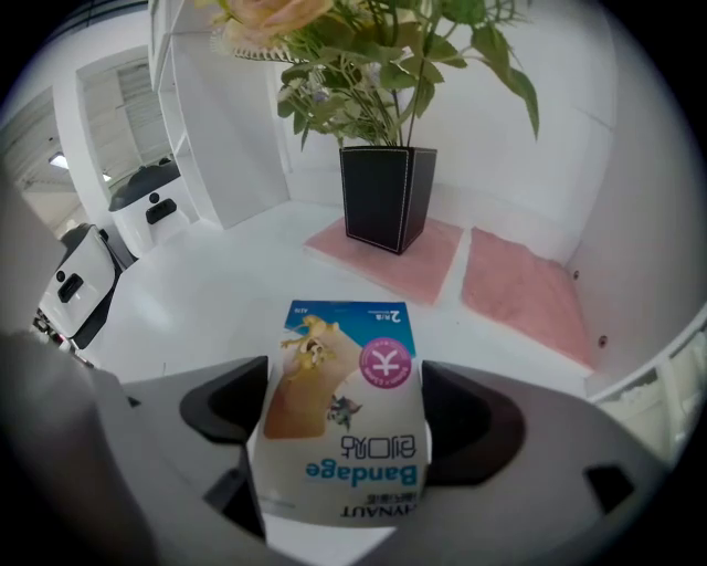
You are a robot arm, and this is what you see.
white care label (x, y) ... Not in frame
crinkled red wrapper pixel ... No crinkled red wrapper in view
